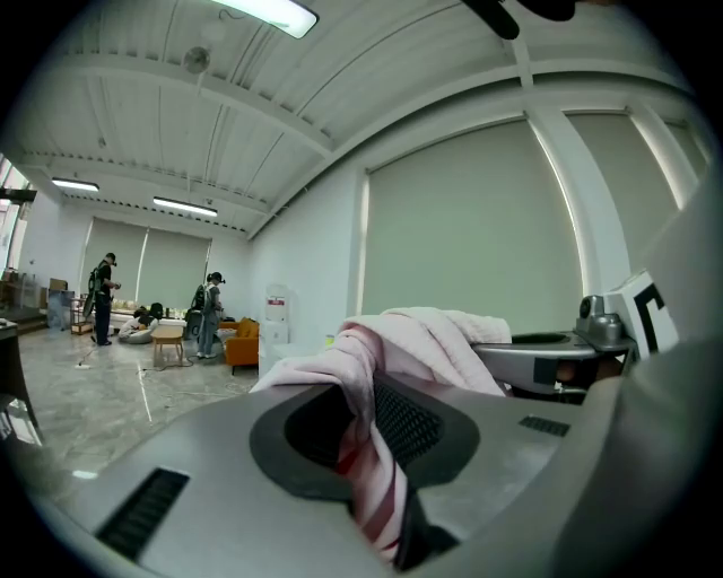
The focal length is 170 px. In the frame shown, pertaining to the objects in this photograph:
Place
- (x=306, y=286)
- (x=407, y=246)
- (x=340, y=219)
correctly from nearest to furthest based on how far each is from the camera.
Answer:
(x=407, y=246) → (x=340, y=219) → (x=306, y=286)

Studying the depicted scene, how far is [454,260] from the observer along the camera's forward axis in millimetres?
1020

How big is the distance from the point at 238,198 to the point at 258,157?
3.661 feet

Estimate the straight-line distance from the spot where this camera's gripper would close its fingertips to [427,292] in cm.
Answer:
110.9

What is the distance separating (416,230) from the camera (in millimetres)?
1227

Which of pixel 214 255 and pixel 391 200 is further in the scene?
pixel 214 255

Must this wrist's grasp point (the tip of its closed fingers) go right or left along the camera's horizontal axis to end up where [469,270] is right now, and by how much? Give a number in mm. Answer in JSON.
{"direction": "right", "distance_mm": 666}

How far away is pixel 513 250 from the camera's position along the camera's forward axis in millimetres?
780

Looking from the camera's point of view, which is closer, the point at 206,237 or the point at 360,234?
the point at 360,234

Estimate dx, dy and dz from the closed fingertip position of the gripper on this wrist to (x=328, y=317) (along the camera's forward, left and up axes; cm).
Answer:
(142.8, 30.2, -21.6)

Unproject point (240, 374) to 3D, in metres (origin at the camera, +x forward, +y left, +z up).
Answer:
(2.027, 1.739, -1.245)

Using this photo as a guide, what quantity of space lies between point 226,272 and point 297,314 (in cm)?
343.9

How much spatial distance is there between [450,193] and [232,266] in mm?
4963

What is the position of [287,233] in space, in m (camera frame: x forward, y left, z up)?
(2.484, 1.135, 0.867)

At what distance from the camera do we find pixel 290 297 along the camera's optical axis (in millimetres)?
2105

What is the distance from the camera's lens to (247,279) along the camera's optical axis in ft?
13.502

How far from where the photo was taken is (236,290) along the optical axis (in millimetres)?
3979

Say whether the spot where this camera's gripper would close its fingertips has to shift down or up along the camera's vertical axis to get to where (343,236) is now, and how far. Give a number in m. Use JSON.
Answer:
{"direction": "up", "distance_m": 0.534}

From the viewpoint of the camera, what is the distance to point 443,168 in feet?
3.605

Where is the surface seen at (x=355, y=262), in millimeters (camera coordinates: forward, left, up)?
(1492, 44, 230)

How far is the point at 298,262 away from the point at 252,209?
1.767m

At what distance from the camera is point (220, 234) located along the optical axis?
12.037 feet

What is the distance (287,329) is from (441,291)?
1.775 meters

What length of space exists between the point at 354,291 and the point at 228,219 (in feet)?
13.242

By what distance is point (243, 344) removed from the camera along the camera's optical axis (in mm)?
2105

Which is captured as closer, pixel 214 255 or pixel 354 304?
pixel 354 304

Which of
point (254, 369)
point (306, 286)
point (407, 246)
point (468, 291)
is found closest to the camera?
point (468, 291)
